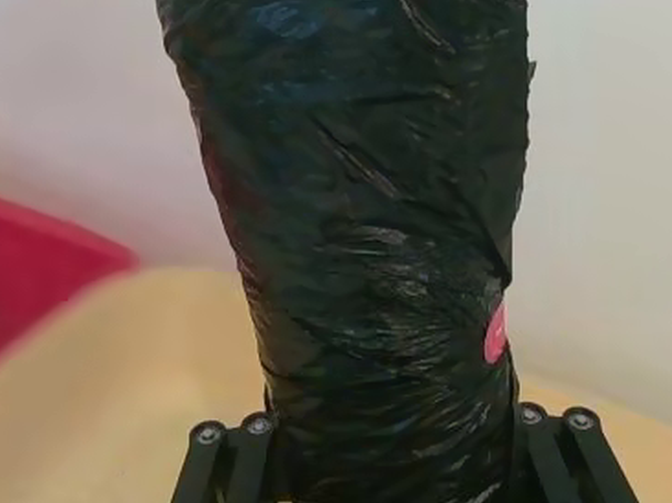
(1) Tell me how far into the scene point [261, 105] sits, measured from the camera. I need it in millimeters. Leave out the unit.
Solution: 98
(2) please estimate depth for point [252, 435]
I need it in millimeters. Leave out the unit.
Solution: 148
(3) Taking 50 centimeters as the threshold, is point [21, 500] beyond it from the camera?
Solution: No
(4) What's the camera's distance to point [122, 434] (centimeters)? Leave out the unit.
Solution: 34.6
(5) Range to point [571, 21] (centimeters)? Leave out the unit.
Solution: 28.8
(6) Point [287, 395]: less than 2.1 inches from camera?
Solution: No
